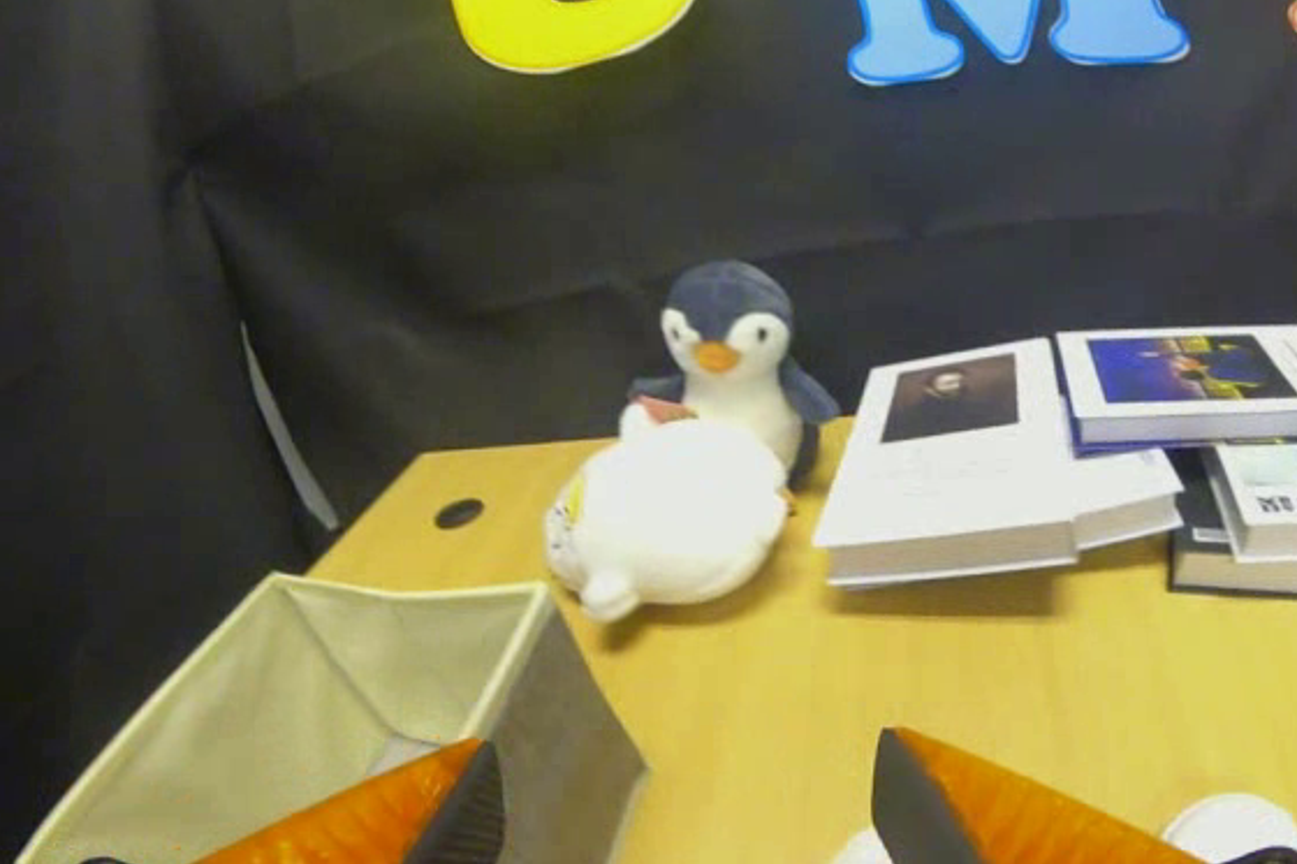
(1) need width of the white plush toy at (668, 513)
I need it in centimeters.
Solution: About 17.5 centimeters.
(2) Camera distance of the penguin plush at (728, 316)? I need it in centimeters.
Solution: About 57.3 centimeters.
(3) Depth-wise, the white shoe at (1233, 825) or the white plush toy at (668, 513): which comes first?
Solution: The white shoe.
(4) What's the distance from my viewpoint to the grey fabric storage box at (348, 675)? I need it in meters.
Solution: About 0.438 meters.
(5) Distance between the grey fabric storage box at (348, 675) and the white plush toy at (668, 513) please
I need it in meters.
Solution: About 0.248 meters.
